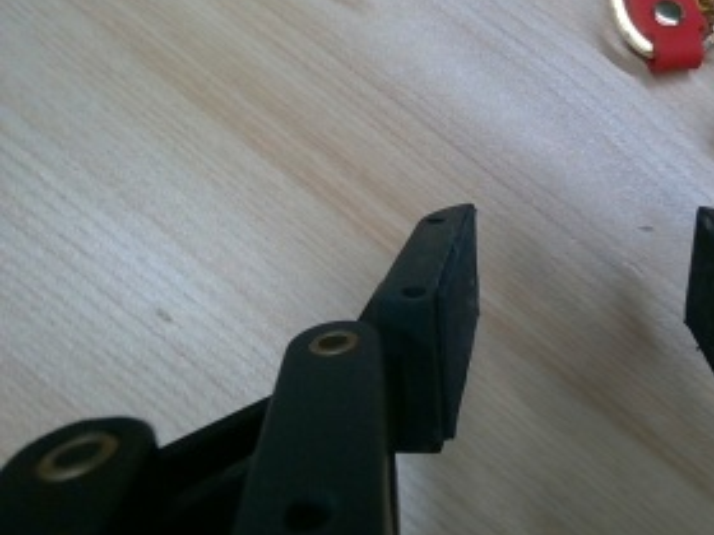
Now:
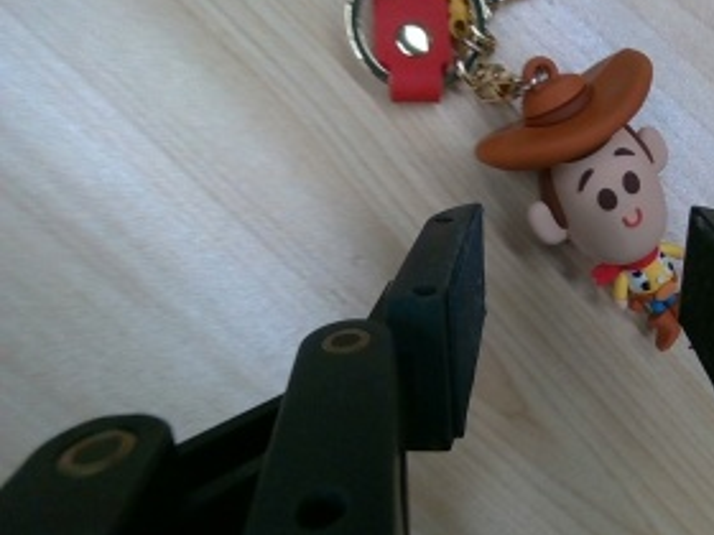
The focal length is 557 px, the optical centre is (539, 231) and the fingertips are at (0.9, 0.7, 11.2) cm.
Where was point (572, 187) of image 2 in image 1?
out of view
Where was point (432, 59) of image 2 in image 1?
[689, 26]
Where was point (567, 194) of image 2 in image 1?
out of view
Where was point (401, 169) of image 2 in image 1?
[669, 136]
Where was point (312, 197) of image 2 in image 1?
[595, 173]
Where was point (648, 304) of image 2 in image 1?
out of view
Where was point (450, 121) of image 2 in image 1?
[706, 86]
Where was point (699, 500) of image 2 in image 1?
out of view
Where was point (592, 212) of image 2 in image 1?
out of view
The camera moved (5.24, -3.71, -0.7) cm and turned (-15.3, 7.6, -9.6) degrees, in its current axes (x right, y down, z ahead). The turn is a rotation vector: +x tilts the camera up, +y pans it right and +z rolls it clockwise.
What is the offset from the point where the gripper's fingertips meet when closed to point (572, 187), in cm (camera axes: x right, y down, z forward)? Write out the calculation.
Match in image 1: out of view, so can't triangulate
Depth ≈ 12.1 cm
Right of the camera = (x - centre x) * depth / focal length = (572 - 539) * 12.1 / 557 = 0.7 cm
Down from the camera = (y - centre y) * depth / focal length = (187 - 231) * 12.1 / 557 = -1.0 cm
Offset = (right, down, depth) - fingertips = (0.7, -1.0, 12.1) - (0.9, 0.7, 11.2) = (-0.2, -1.7, 0.9) cm
Is that point where the fingertips would close? maybe
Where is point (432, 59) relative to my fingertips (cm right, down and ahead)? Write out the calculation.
Match in image 1: (689, 26)
Lens distortion: small
Corrected for the turn = (689, 26) rotated by (15.3, -7.6, 9.6) degrees = (676, -128)
Parallax in x = 676 - 432 = 244 px
Pixels from centre = 676 - 539 = 137 px
Depth = (focal length * move right - pixels from centre * move ahead) / parallax = (557 * 5.24 - 137 * (-0.7)) / 244 = (2918.68 - (-95.9)) / 244 = 3014.58 / 244 = 12.4 cm
Right of the camera = (x - centre x) * depth / focal length = (432 - 539) * 12.4 / 557 = -2.4 cm
Down from the camera = (y - centre y) * depth / focal length = (59 - 231) * 12.4 / 557 = -3.8 cm
Offset = (right, down, depth) - fingertips = (-2.4, -3.8, 12.4) - (0.9, 0.7, 11.2) = (-3.3, -4.5, 1.2) cm
Is that point where the fingertips would close? no
